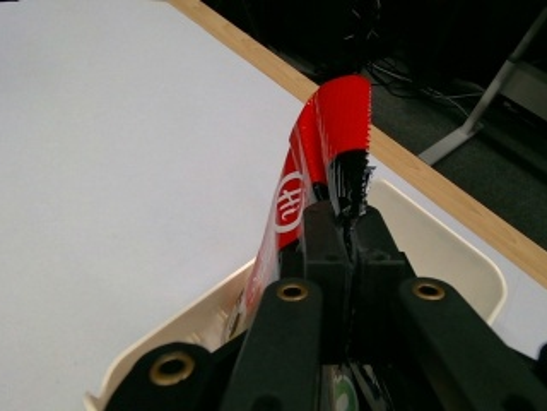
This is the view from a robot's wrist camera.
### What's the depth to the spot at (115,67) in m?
0.467 m

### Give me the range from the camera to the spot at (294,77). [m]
0.544 m

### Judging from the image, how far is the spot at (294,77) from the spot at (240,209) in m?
0.270 m

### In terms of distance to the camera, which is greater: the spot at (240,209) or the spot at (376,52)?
The spot at (376,52)

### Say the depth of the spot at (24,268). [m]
0.299 m

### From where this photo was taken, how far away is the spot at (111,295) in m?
0.296 m

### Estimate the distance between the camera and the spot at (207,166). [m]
0.393 m

